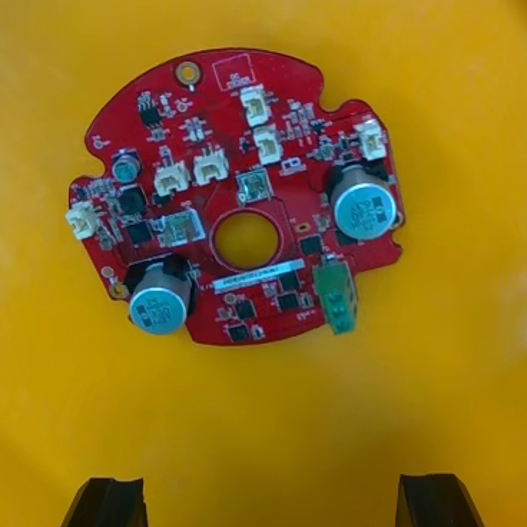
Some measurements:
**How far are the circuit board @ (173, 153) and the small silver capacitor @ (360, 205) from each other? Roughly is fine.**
Roughly 5 cm.

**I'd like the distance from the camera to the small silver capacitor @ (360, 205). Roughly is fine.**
Roughly 14 cm.

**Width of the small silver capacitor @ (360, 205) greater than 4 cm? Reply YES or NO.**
NO.

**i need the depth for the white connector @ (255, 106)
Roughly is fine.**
Roughly 14 cm.

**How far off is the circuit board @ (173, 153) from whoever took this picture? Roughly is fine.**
Roughly 15 cm.

